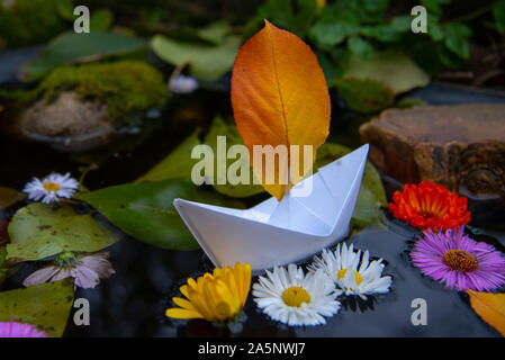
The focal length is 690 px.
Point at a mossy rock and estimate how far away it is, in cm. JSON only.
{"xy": [90, 104], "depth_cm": 55.7}
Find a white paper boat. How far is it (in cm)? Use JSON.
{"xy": [281, 218], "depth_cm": 34.1}
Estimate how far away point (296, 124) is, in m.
0.315
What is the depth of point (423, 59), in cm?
56.8
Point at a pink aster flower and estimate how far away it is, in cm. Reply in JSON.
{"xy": [74, 270], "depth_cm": 36.1}
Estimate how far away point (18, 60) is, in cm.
68.8
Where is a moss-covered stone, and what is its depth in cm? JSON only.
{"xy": [108, 87], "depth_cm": 56.7}
